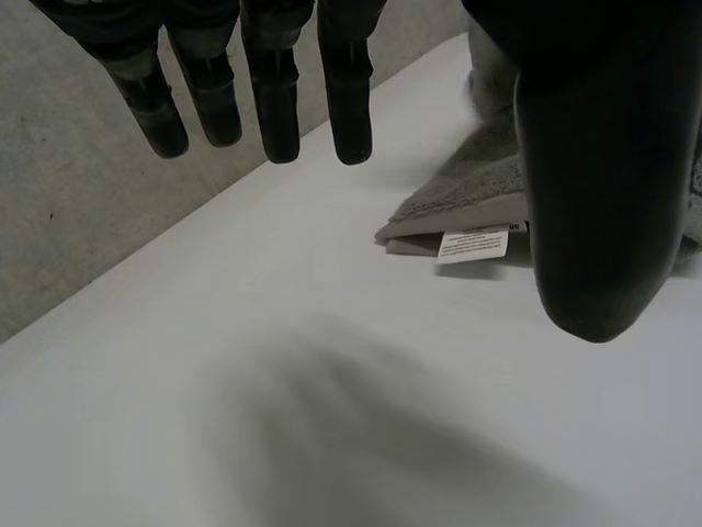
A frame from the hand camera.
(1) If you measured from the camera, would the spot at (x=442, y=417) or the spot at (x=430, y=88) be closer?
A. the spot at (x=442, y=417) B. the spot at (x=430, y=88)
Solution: A
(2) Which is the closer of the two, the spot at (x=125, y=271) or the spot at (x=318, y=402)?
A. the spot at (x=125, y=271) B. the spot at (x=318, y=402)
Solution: B
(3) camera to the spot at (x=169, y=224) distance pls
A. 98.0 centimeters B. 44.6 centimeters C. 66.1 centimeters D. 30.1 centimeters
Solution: C
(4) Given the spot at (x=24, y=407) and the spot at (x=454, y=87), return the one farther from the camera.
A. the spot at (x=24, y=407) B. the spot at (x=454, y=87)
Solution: B
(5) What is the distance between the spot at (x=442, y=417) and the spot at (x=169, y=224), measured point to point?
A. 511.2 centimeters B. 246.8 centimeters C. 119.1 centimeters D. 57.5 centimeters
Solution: D
